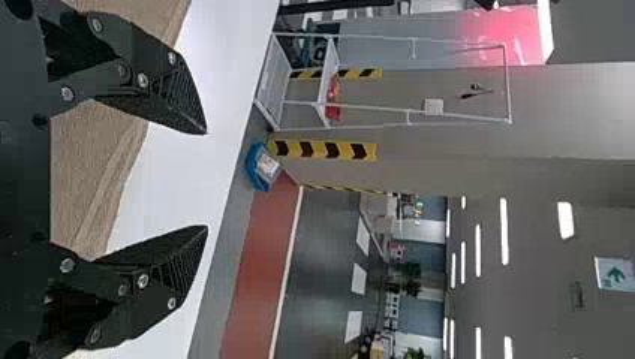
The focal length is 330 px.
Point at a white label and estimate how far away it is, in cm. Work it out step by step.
Location: (614, 268)
Opposite edges: (614, 258), (614, 289)
Size in pixels = 289 - 258 = 31 px
Actual size: about 22.6 cm
Depth = focal length * actual size / size in pixels = 330 * 22.6 / 31 = 240.6 cm
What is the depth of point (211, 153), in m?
0.455
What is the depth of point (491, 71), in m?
2.173
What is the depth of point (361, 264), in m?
7.511
